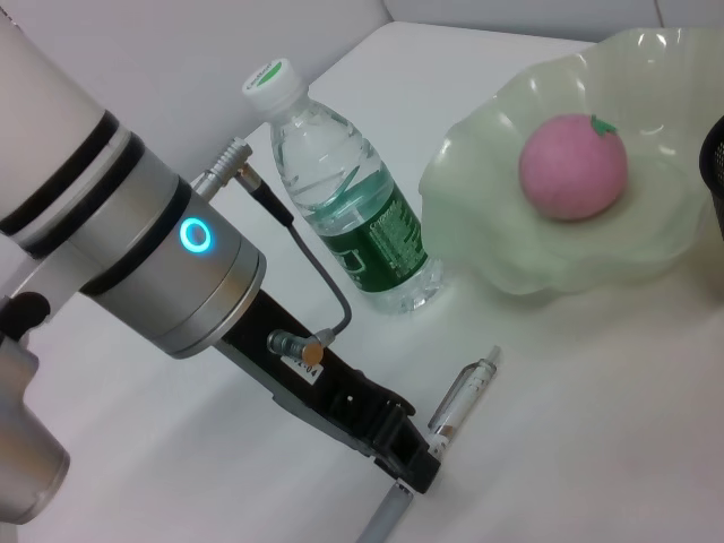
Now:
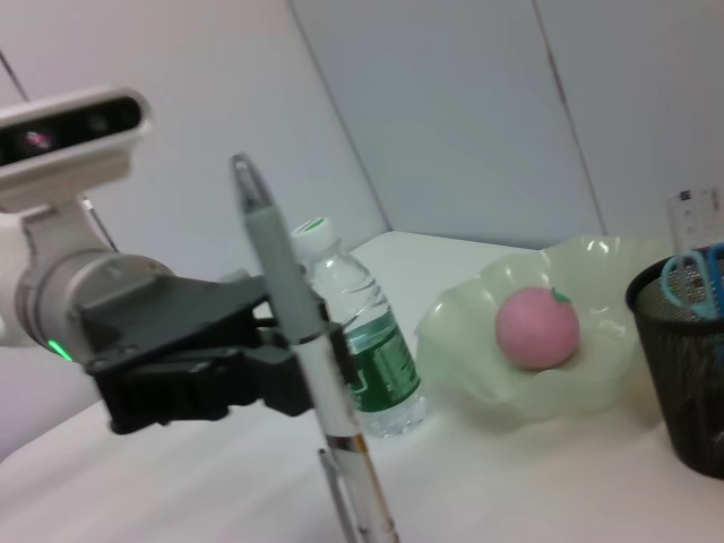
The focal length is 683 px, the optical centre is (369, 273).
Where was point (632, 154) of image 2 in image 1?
out of view
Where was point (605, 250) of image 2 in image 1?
[663, 44]
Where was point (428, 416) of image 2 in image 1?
[443, 286]
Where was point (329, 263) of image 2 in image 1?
[299, 123]
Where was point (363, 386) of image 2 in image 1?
[361, 266]
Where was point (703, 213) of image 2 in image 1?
out of view
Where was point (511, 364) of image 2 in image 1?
[540, 216]
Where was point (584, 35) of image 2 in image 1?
out of view
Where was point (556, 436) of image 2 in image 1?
[599, 312]
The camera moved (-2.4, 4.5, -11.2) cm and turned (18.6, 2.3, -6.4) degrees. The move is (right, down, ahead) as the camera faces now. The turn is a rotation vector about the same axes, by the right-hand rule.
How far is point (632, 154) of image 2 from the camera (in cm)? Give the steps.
Match in image 1: out of view, so can't triangulate
Depth ≈ 58.6 cm
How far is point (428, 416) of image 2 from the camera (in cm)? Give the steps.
Match in image 1: (443, 286)
Lens distortion: small
Corrected for the turn = (443, 286) rotated by (-18.6, -2.3, 6.4) degrees = (404, 524)
Parallax in y = 524 - 416 = 108 px
Pixels from centre = 524 - 273 = 251 px
Depth = (focal length · move down - pixels from centre · move ahead) / parallax = (683 · 4.5 - 251 · (-11.2)) / 108 = (3073.5 - (-2811.2)) / 108 = 5884.7 / 108 = 54.5 cm
